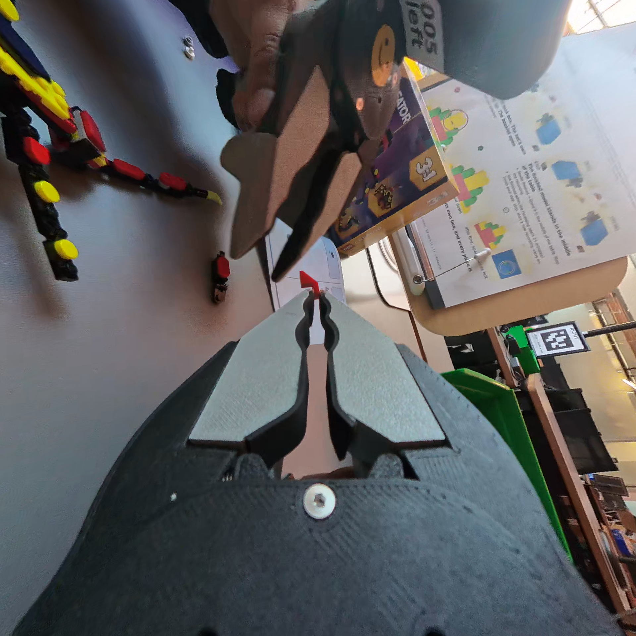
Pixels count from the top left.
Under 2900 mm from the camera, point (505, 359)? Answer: yes
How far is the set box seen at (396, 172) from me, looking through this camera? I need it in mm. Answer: 273 mm
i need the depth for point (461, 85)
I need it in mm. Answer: 345 mm
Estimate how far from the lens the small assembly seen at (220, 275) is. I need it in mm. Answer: 179 mm
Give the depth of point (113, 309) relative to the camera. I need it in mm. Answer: 135 mm
